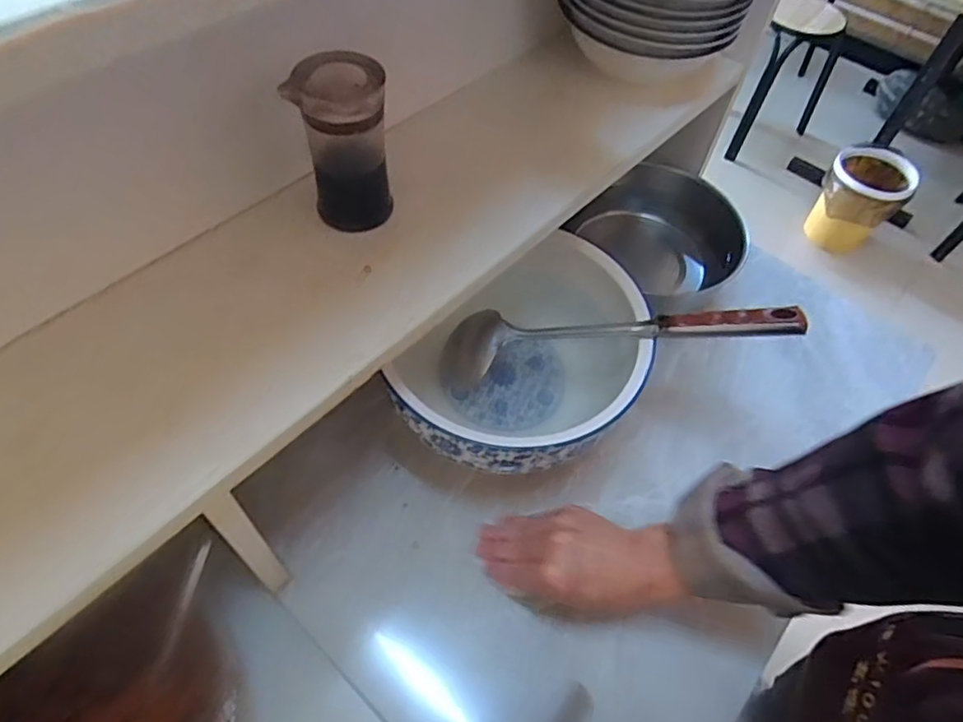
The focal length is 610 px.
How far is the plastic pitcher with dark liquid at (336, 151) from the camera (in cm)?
45.2
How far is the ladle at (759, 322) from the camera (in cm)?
57.6
